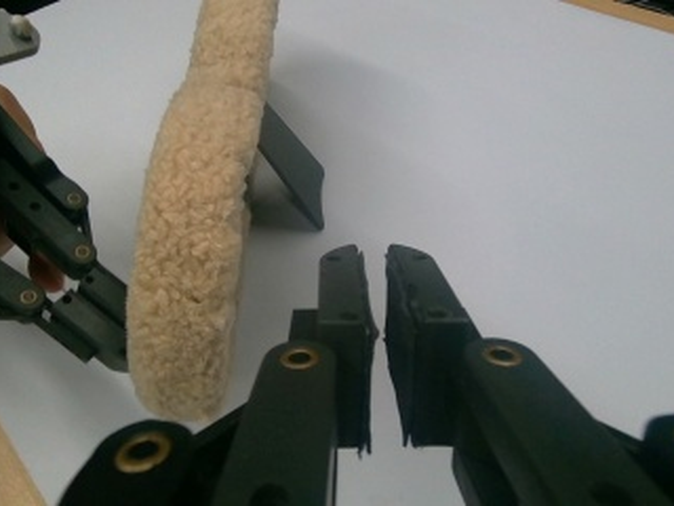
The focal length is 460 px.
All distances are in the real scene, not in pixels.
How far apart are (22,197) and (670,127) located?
37.4 centimetres

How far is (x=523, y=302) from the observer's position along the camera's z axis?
237mm

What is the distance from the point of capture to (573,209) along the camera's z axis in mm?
270

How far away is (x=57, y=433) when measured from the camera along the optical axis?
212 mm

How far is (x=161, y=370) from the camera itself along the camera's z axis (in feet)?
0.458

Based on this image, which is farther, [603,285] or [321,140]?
[321,140]

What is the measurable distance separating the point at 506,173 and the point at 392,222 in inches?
3.26

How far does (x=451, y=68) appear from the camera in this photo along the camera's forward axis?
14.14 inches

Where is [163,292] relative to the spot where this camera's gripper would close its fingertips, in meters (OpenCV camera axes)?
(-0.059, 0.005, 0.021)

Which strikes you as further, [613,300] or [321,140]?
[321,140]

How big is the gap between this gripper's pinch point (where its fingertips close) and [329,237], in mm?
159

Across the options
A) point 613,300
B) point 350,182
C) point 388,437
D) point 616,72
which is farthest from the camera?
point 616,72

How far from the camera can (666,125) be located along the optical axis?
30.7 centimetres

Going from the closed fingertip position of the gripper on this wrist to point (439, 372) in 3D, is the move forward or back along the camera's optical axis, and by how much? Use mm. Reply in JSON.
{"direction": "back", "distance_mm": 35}

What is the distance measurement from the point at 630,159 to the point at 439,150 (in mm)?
121

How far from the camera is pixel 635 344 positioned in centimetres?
22.1

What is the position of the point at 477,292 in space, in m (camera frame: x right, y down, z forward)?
(0.074, 0.021, 0.243)

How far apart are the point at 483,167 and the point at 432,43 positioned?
149 mm

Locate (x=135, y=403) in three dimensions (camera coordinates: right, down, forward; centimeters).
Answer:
(-9.7, 7.2, 21.8)

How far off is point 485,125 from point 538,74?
0.075 metres

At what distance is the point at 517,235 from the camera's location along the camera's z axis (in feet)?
0.861

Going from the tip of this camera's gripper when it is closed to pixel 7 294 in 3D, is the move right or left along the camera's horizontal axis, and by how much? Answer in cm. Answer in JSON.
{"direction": "left", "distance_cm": 12.1}

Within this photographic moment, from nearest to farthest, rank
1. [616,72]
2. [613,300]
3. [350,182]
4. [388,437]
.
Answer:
[388,437] → [613,300] → [350,182] → [616,72]

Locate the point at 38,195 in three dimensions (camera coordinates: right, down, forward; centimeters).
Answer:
(-11.5, -2.2, 17.4)

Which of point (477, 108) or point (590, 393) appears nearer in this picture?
point (590, 393)

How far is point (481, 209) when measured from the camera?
10.82 inches

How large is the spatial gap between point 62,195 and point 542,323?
0.225 metres
